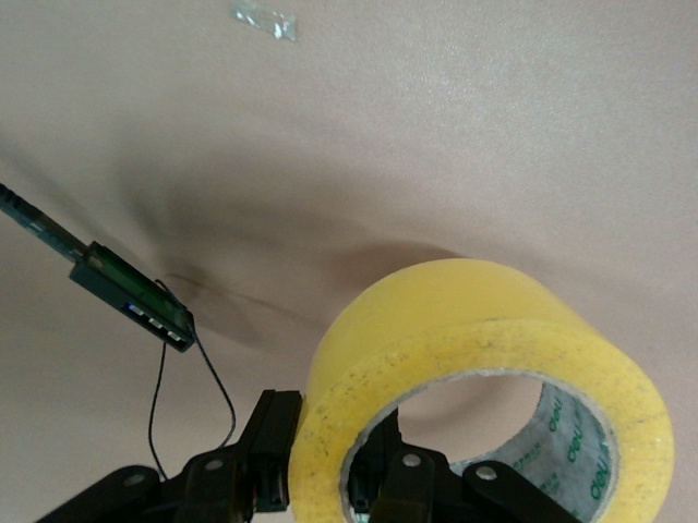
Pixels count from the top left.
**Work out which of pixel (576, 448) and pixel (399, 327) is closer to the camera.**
pixel (399, 327)

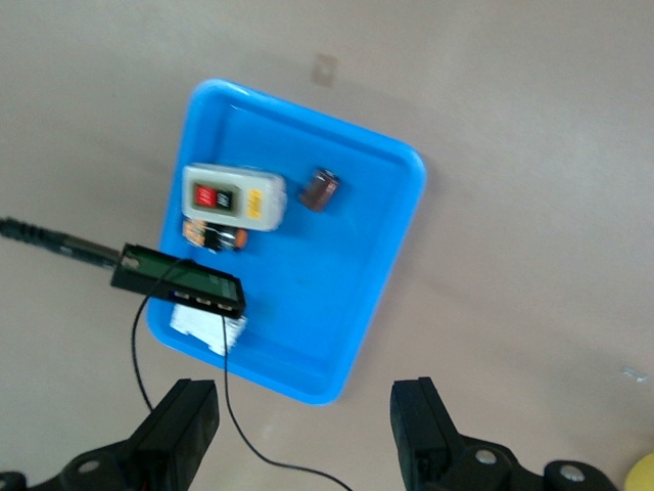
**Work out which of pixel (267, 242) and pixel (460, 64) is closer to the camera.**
pixel (460, 64)

